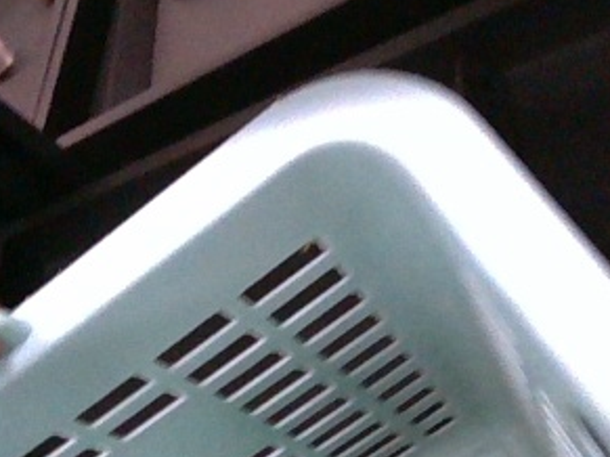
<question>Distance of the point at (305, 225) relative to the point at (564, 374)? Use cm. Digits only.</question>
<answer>8</answer>
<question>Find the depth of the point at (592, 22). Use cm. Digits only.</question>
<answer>71</answer>
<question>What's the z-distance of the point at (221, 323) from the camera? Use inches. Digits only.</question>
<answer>10</answer>
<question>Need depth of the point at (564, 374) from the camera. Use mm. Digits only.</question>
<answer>156</answer>
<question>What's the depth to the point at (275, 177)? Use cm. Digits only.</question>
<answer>20</answer>
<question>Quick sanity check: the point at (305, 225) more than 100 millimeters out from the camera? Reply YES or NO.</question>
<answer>YES</answer>
